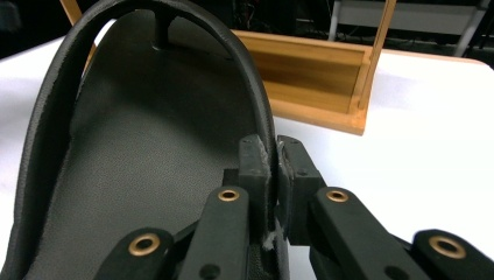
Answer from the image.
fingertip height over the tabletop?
4.0 in.

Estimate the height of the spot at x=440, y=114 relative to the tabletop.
0.0 in.

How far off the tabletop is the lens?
7.2 in.

